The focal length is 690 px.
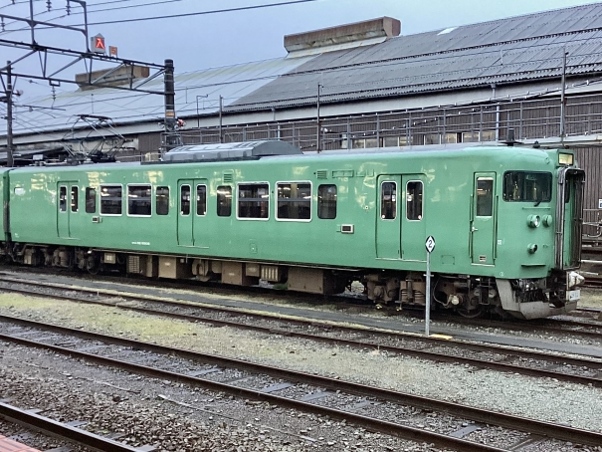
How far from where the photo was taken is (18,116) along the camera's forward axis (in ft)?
180

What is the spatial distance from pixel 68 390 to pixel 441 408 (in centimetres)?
435

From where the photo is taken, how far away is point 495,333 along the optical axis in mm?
12275

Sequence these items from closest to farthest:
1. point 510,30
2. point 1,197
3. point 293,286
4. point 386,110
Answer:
point 293,286, point 1,197, point 386,110, point 510,30

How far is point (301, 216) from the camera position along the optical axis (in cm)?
1524

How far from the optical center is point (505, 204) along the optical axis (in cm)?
1228

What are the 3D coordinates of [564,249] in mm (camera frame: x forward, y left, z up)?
(12921, -4891, -434)

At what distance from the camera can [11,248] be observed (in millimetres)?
24406

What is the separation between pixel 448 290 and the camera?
43.8 feet

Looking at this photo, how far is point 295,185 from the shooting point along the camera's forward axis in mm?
15288

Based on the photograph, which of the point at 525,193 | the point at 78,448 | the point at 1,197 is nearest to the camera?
the point at 78,448

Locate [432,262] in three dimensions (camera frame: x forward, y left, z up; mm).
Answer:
(13125, -2479, -685)

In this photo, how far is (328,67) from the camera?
126 feet

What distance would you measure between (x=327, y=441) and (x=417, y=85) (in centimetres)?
2362

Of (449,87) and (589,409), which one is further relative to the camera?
(449,87)

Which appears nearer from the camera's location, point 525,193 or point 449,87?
point 525,193

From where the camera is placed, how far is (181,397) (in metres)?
8.02

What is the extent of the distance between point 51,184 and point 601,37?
2049 centimetres

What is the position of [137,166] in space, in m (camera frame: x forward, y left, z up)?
(18.66, 4.40, 1.60)

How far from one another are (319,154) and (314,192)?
891mm

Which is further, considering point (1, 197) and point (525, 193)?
point (1, 197)

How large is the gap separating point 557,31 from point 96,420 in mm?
28846

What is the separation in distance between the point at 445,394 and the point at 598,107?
16.4m
